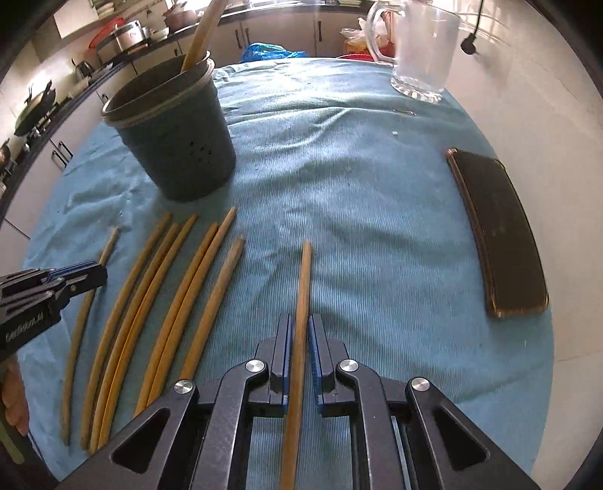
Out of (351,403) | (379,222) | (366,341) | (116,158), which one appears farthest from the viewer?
(116,158)

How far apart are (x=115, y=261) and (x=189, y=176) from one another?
0.100 meters

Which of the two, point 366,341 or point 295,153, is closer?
point 366,341

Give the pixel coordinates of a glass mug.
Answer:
[418, 49]

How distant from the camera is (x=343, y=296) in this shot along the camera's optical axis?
0.133 meters

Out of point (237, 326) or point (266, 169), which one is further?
point (266, 169)

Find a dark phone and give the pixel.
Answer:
[498,234]

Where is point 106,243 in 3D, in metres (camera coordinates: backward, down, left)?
(-0.163, -0.016, 0.180)

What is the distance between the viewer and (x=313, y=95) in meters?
0.225

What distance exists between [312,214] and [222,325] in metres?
0.093

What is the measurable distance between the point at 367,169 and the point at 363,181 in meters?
0.015

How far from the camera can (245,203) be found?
0.539 ft

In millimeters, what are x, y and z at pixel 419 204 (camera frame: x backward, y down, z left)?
(-155, -42, -93)

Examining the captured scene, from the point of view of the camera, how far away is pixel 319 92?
8.97 inches

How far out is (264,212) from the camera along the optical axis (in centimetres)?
15.9

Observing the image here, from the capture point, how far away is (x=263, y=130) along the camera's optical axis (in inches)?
7.82

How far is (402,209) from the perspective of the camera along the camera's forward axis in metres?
0.154

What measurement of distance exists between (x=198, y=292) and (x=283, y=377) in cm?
9.1

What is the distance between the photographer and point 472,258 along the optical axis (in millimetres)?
135
